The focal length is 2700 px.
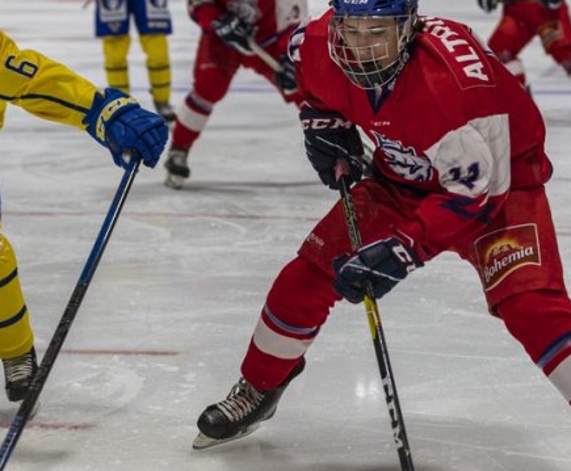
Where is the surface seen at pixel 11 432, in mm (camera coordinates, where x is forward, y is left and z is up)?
(4780, 485, -348)

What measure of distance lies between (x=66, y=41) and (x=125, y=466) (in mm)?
13401

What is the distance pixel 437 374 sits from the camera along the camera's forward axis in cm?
605

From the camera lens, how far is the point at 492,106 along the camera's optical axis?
4.54 meters

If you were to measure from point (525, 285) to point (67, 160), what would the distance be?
264 inches

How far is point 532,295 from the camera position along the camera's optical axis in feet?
15.1

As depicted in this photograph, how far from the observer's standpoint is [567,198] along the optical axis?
9.62 meters

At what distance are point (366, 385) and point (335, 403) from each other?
0.69 ft

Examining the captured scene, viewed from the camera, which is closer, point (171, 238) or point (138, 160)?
point (138, 160)

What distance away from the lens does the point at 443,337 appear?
259 inches

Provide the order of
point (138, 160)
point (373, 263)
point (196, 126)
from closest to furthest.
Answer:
point (373, 263) → point (138, 160) → point (196, 126)

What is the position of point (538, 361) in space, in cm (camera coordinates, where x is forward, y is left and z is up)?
(464, -44, -22)

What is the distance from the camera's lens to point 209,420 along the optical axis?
204 inches

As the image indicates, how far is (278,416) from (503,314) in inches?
39.6

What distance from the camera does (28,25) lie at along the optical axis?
20.1 meters

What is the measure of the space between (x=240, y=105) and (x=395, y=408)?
30.7 ft

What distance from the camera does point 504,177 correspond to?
462 cm

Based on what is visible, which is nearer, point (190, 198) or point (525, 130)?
point (525, 130)

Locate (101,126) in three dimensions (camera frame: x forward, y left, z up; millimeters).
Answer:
(5464, 371, 220)

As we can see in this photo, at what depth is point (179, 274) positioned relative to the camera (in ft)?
25.4

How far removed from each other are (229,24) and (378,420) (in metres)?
4.53

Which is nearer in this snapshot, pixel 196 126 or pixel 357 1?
pixel 357 1

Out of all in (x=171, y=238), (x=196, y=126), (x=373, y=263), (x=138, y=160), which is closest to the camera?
(x=373, y=263)
